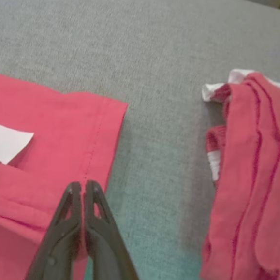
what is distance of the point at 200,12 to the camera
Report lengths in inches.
10.4 inches
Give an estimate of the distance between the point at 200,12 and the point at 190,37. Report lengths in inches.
1.9 inches
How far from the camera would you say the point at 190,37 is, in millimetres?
235 millimetres
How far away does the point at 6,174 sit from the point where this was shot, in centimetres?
10.0 centimetres
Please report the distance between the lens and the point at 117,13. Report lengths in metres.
0.231 metres
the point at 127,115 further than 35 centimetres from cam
no
